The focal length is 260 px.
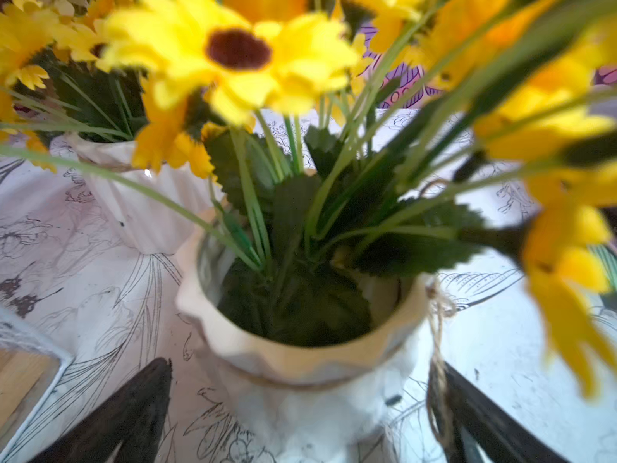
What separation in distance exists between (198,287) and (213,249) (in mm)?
18

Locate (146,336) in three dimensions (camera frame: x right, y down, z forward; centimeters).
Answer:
(-9.3, 5.6, 14.8)

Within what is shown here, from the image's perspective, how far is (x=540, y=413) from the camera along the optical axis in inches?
4.82

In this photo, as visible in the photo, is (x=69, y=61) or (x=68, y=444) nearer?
(x=68, y=444)

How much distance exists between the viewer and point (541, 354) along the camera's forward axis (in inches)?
5.47

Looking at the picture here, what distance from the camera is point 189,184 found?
0.172 m

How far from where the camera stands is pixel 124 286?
0.565ft

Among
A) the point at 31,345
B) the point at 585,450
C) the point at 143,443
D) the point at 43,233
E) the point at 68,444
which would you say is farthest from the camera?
the point at 43,233

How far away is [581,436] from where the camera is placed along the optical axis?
11.7cm

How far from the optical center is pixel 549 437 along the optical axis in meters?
0.116

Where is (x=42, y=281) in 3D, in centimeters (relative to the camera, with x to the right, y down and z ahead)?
(-18.3, 3.3, 17.5)

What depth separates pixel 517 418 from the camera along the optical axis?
0.121m

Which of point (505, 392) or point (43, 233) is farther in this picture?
point (43, 233)

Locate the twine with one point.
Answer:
[438, 305]

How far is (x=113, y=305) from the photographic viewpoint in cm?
16.3

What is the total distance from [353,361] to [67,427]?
0.470 ft

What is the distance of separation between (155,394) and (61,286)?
150 millimetres

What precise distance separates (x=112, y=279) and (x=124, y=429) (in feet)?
0.462
